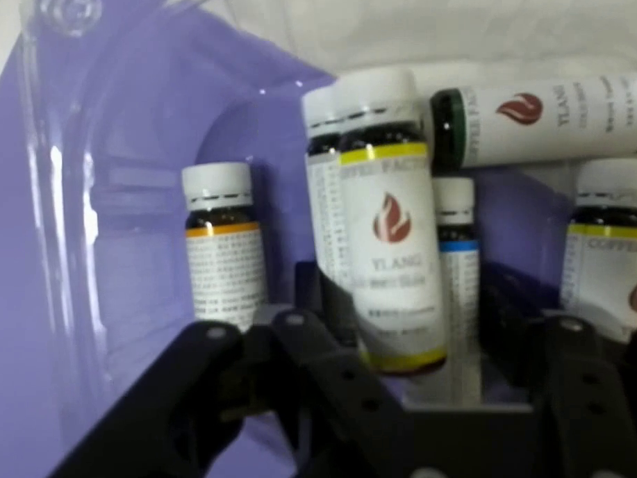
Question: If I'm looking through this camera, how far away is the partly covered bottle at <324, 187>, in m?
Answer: 0.150 metres.

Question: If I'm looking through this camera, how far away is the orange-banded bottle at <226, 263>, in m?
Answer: 0.160 metres.

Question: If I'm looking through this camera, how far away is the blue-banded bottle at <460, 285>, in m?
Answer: 0.153 metres.

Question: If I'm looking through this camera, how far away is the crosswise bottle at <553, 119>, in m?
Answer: 0.148 metres.

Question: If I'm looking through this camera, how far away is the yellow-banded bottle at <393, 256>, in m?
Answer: 0.137 metres.

